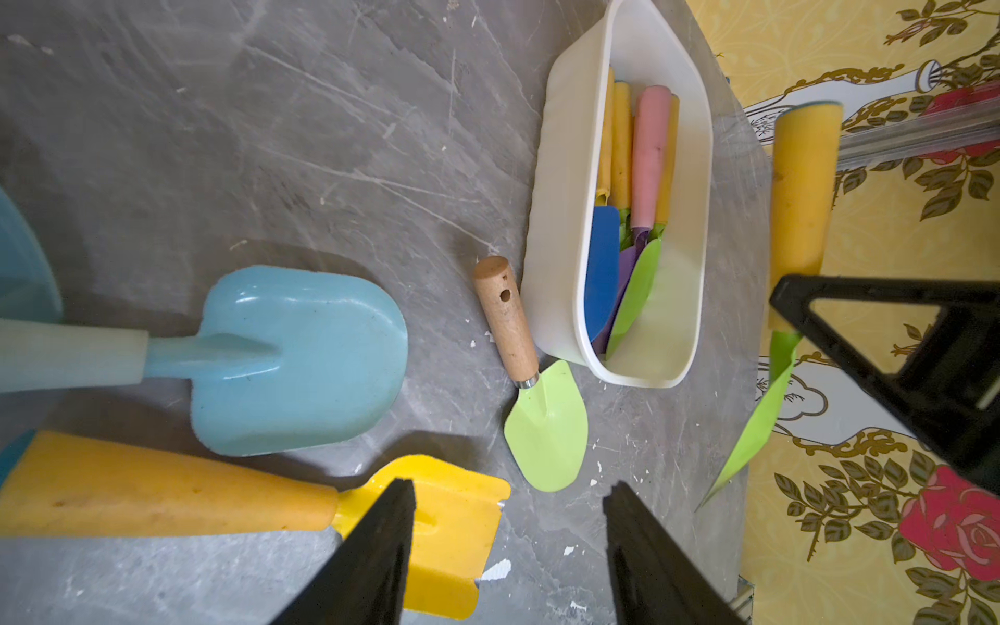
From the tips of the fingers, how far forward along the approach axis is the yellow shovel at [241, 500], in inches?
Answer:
0.9 in
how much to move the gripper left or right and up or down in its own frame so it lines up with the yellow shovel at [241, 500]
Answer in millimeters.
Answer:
left 98 mm; down 33 mm
